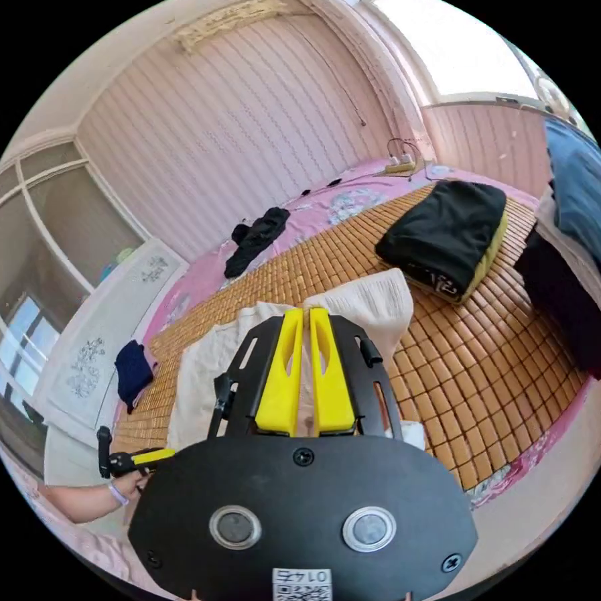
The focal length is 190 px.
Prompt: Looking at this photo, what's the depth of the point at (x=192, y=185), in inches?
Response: Somewhere near 45.3 in.

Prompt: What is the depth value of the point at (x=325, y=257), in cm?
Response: 50.2 cm or so.

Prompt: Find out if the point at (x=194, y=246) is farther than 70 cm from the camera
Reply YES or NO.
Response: YES

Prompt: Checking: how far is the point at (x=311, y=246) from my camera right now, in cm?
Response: Approximately 58.4 cm.

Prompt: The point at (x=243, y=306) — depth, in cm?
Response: Depth: 54.3 cm.

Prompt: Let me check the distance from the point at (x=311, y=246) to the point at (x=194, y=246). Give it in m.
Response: Looks like 1.338 m.

